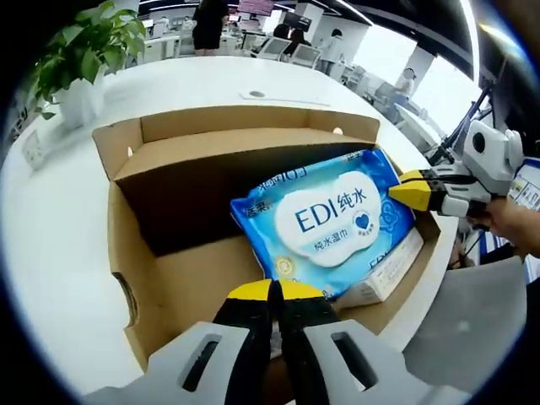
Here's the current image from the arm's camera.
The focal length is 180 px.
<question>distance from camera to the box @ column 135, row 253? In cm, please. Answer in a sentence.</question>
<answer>In camera coordinates, the box @ column 135, row 253 has a depth of 8.8 cm.</answer>
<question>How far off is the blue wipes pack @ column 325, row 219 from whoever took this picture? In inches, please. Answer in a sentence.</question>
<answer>In this image, the depth of the blue wipes pack @ column 325, row 219 is roughly 5.7 in.</answer>
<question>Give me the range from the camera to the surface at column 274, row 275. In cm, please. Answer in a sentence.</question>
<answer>The range from the camera to the surface at column 274, row 275 is 12.9 cm.</answer>
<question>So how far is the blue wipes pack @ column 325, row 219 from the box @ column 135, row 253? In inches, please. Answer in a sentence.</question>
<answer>Measured in 3D, the distance from the blue wipes pack @ column 325, row 219 to the box @ column 135, row 253 is 5.9 in.</answer>
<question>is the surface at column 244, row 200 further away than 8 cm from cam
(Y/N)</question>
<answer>Y</answer>
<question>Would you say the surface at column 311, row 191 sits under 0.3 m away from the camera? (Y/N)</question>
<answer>Y</answer>
